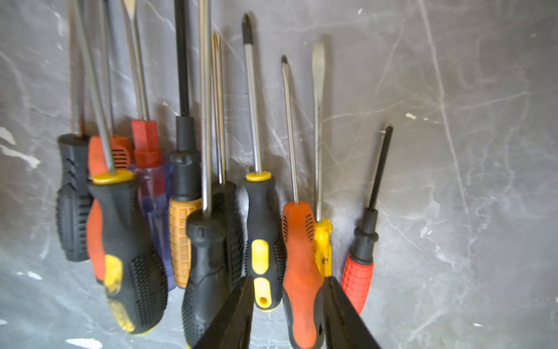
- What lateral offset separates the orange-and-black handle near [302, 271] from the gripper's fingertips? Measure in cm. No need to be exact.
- 1 cm right.
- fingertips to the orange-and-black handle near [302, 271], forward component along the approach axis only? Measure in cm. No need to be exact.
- 2 cm.
